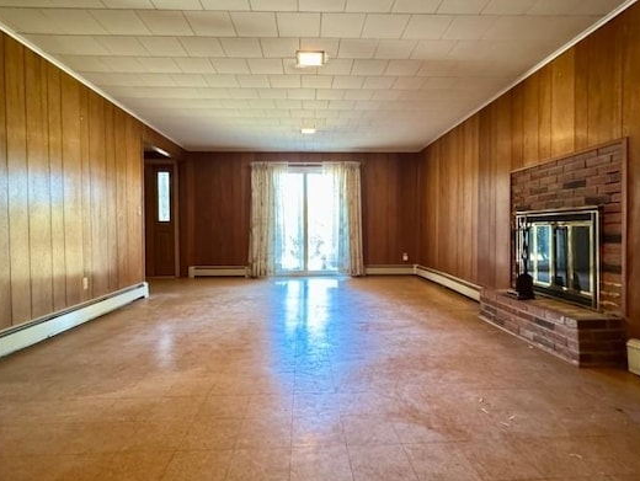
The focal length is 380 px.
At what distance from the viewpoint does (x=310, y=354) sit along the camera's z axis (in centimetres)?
299

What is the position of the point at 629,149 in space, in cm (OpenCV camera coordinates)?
(215, -63, 265)

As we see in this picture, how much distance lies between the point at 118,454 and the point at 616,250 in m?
3.36

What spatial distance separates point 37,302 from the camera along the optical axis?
3.35 metres

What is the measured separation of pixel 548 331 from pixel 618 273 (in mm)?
649

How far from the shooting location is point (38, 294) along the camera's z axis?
11.0 ft

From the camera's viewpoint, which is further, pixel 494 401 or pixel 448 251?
pixel 448 251

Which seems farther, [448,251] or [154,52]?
[448,251]

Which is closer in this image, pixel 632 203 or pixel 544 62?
pixel 632 203

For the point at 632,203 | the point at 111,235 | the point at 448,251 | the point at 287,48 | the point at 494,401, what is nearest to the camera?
the point at 494,401

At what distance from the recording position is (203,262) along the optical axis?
7.90m

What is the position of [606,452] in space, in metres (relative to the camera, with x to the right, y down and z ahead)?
(1.25, 0.92, 1.67)

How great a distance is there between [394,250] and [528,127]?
4.43 m

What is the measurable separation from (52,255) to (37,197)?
55cm

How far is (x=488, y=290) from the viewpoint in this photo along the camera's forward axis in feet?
13.6

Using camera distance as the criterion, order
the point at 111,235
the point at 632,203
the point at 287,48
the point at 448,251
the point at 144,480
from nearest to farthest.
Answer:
the point at 144,480 → the point at 632,203 → the point at 287,48 → the point at 111,235 → the point at 448,251

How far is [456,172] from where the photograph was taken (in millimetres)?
5947

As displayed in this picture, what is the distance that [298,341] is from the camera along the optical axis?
11.0ft

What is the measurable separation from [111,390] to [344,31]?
3.04m

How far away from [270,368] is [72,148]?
3.09 m

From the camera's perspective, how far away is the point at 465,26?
2931 mm

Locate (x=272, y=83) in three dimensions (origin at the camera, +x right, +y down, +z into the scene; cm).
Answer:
(-51, -168, 405)

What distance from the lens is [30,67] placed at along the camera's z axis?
3.28 m
